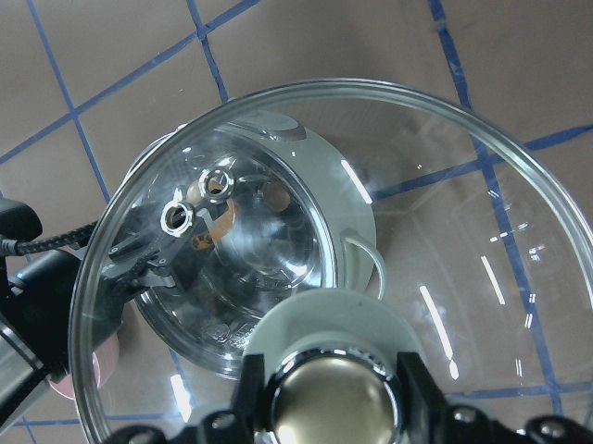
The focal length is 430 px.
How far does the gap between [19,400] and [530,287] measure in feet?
1.37

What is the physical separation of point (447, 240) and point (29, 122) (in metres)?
0.62

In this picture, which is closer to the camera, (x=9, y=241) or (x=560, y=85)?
(x=9, y=241)

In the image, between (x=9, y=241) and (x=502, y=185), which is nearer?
(x=9, y=241)

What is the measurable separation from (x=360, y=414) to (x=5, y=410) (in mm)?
221

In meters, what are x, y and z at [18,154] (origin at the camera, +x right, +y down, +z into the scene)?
(-0.446, -0.103, 0.673)

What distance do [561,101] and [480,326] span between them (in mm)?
226

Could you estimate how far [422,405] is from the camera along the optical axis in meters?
0.12

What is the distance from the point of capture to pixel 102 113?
579mm

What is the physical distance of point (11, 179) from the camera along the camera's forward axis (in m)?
0.70

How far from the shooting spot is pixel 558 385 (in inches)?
16.52

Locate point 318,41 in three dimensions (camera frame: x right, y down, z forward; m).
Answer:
(0.017, -0.181, 0.434)

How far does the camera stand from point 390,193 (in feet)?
1.45

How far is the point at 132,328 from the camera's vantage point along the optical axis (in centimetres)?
65.9

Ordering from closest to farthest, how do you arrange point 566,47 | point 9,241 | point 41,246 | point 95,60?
point 9,241 < point 41,246 < point 566,47 < point 95,60

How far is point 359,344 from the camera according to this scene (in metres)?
0.14

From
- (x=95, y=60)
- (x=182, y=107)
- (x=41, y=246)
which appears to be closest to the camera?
(x=41, y=246)

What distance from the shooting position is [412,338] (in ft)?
0.52

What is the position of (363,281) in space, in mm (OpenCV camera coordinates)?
(57, 58, 399)

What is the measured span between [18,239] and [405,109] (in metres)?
0.34

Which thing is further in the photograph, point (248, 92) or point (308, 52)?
point (248, 92)

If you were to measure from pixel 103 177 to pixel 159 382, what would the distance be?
32.5 cm

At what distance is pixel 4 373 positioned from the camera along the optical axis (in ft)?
0.79
